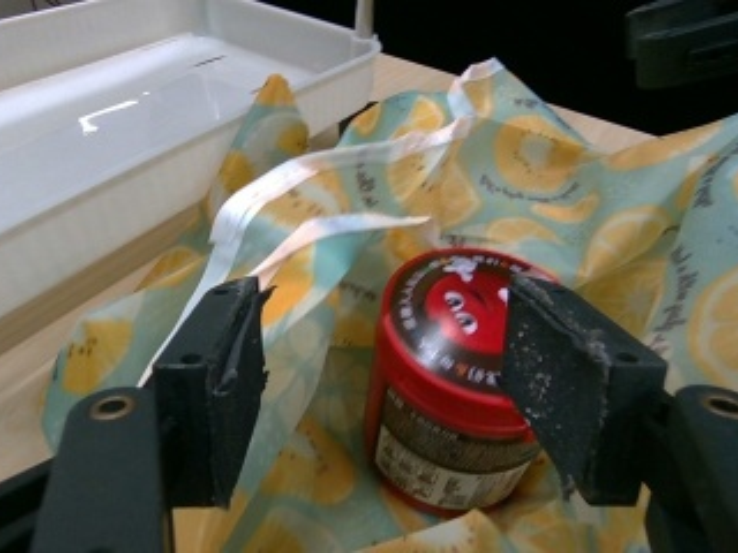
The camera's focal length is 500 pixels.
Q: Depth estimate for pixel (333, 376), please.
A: about 21.0 centimetres
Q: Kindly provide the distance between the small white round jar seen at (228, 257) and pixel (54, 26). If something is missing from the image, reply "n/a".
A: n/a
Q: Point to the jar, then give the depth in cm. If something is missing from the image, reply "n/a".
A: (439, 381), 13.5 centimetres
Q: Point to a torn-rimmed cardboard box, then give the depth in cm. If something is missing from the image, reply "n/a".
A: n/a
